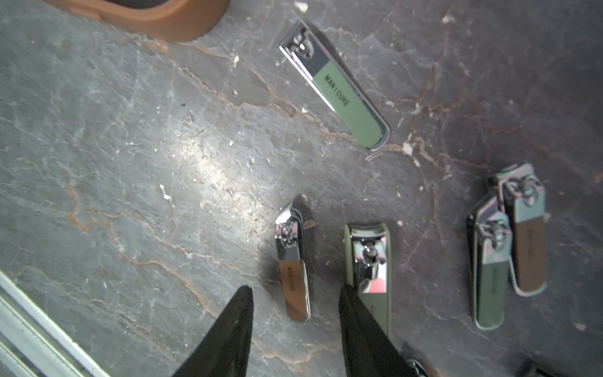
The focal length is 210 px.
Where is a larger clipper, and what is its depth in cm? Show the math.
Pixel: (367, 244)
Edge pixels: (347, 281), (391, 280)
Size in the image = sqrt((391 - 347)**2 + (281 - 280)**2) = 44 px
True size ~ 1.8 cm
Distance from the camera = focal length * true size / size in the image = 210 * 1.8 / 44 = 8.6 cm
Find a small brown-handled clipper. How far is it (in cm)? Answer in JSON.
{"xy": [522, 194], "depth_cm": 8.1}
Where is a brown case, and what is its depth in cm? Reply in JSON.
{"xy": [170, 20], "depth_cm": 8.0}
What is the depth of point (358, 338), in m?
0.07
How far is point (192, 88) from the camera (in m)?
0.10
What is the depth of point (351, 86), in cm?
8.6
